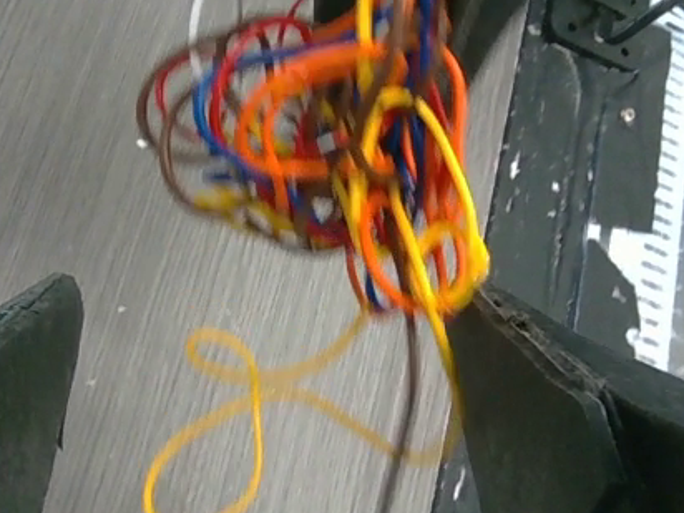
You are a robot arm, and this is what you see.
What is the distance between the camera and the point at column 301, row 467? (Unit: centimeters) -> 34.4
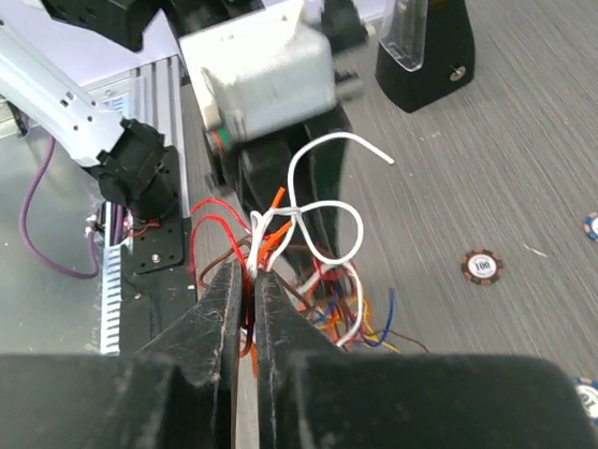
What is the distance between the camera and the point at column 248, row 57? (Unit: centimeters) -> 15.8
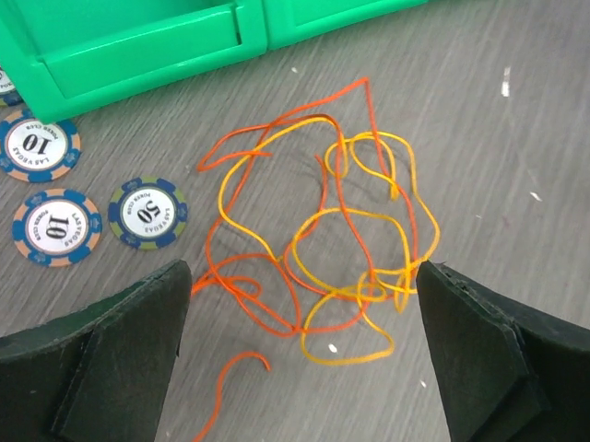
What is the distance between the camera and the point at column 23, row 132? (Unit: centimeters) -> 21.3
